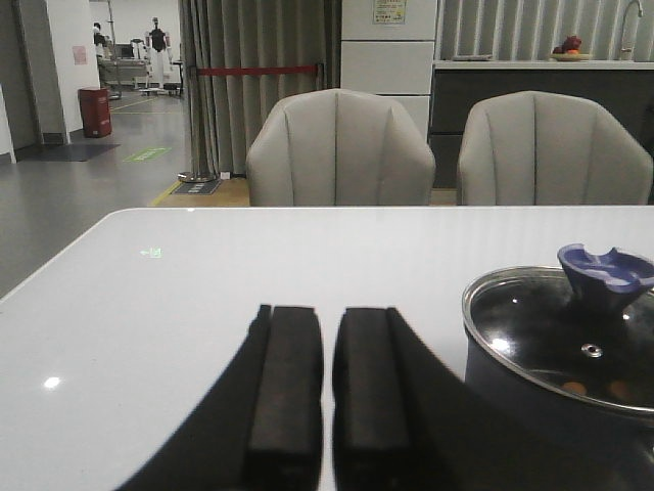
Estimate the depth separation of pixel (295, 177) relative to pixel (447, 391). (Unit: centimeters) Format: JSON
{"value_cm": 117.6}
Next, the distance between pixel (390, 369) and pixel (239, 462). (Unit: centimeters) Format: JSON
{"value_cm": 3.6}
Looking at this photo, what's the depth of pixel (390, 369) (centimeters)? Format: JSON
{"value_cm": 9.4}
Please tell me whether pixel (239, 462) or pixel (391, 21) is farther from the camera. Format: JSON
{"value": "pixel (391, 21)"}
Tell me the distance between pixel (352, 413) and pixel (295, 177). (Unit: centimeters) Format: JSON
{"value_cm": 118.6}
